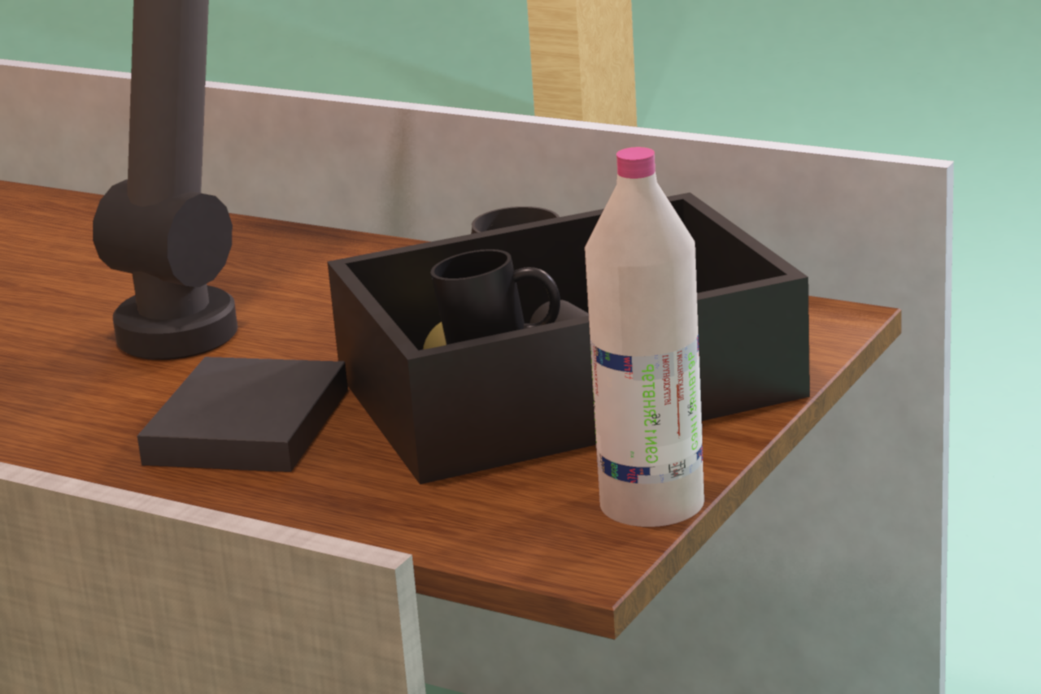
Give the depth of the mug at (485, 295) relative to the camera.
A. 11 ft B. 6 ft C. 4 ft D. 2 ft
=> B
The box at (244, 414) and pixel (562, 141): which is further from the camera?
A. the box at (244, 414) B. pixel (562, 141)
=> B
Range to pixel (372, 323)?
A. 21 ft B. 6 ft C. 11 ft
=> B
Work out how far the bottle at (645, 352) is from the camera's viewpoint.
A. 2 ft B. 4 ft C. 6 ft D. 1 ft
=> C
Distance of pixel (192, 360) from the lens?
A. 7 ft B. 3 ft
=> A
Camera-to-pixel (201, 481) range?
A. 26 ft B. 6 ft C. 13 ft
=> B
From the camera, how far is pixel (745, 397)?
A. 14 ft B. 21 ft C. 10 ft D. 6 ft
=> D
